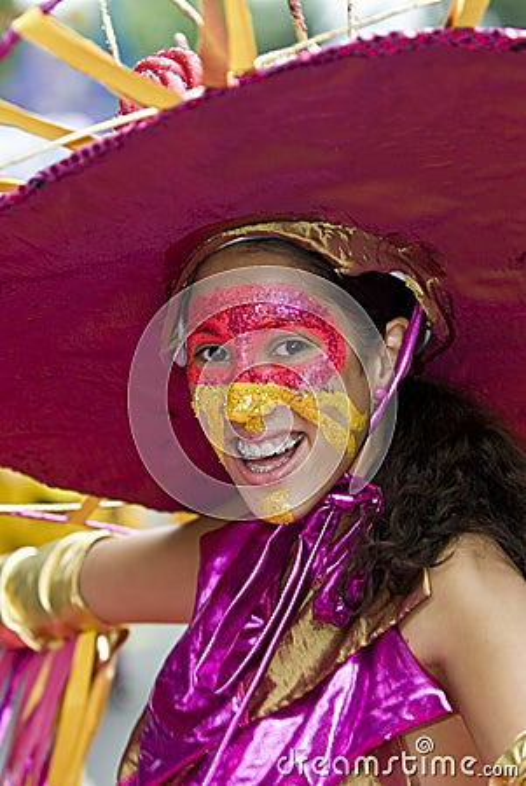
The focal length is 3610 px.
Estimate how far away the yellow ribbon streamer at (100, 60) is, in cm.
214.1
